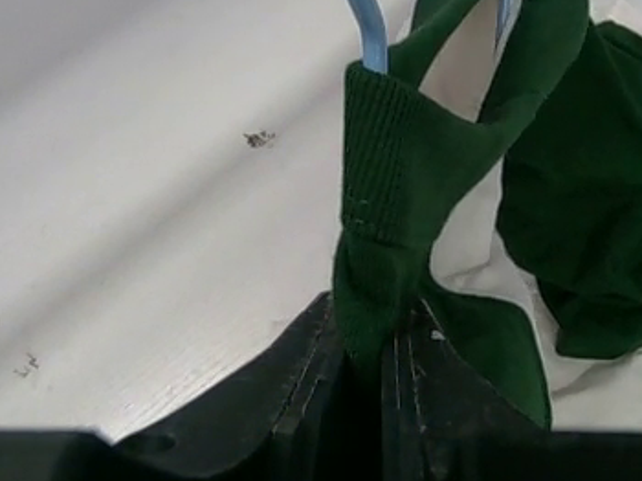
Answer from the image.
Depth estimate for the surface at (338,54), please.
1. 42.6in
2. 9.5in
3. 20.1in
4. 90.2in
3. 20.1in
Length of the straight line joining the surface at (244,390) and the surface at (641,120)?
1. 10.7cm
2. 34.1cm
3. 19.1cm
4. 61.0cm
2. 34.1cm
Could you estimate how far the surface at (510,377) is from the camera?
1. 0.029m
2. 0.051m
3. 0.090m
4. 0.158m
4. 0.158m
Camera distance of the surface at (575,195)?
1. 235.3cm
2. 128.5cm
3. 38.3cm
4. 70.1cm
3. 38.3cm
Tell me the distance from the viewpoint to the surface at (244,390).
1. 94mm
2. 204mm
1. 94mm
